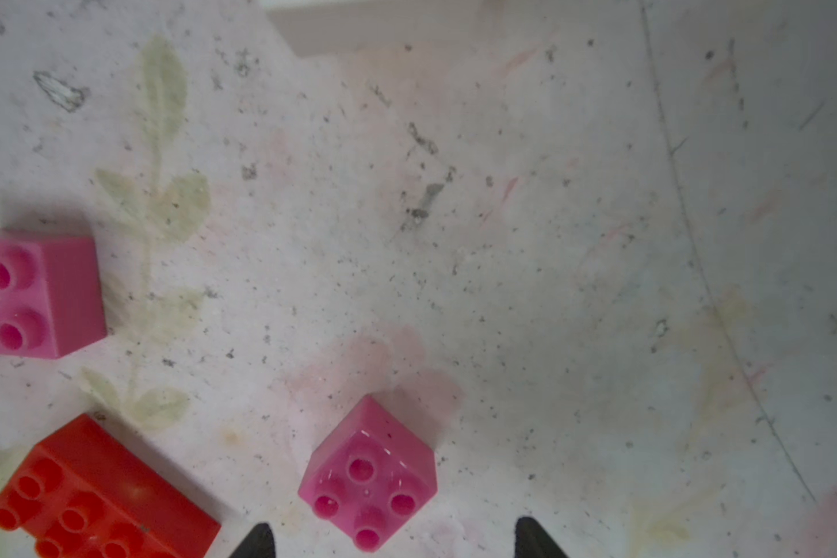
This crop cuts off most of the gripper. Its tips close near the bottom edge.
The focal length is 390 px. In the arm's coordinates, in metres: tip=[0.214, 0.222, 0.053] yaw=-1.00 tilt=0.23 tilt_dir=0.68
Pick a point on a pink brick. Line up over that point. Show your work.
Pink brick: at (367, 470)
Where the gripper would land: (394, 491)
Gap right in the picture ≈ -0.008 m
Gap up in the picture ≈ 0.005 m
Picture right, in the arm's axes = (cos(yaw), sin(yaw)) = (cos(-1.00), sin(-1.00)) = (0.540, -0.841)
Picture up, in the arm's axes = (-sin(yaw), cos(yaw)) = (0.841, 0.540)
Move = gap right × picture right + gap up × picture up = -0.008 × (0.540, -0.841) + 0.005 × (0.841, 0.540) = (0.000, 0.009) m
New position = tip + move = (0.214, 0.222) + (0.000, 0.009) = (0.214, 0.231) m
Distance to move = √(0.000² + 0.009²) = 0.009 m
Lined up before moving (within 0.02 m)? 0.009 < 0.02, so yes
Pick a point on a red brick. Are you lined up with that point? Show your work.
Red brick: at (106, 519)
Where the gripper would land: (394, 491)
Gap right in the picture ≈ -0.095 m
Gap up in the picture ≈ -0.016 m
Picture right, in the arm's axes = (cos(yaw), sin(yaw)) = (cos(-1.00), sin(-1.00)) = (0.540, -0.841)
Picture up, in the arm's axes = (-sin(yaw), cos(yaw)) = (0.841, 0.540)
Move = gap right × picture right + gap up × picture up = -0.095 × (0.540, -0.841) + (-0.016) × (0.841, 0.540) = (-0.065, 0.071) m
New position = tip + move = (0.214, 0.222) + (-0.065, 0.071) = (0.149, 0.293) m
Distance to move = √((-0.065)² + 0.071²) = 0.096 m
Lined up (within 0.02 m)? 0.096 ≥ 0.02, so no
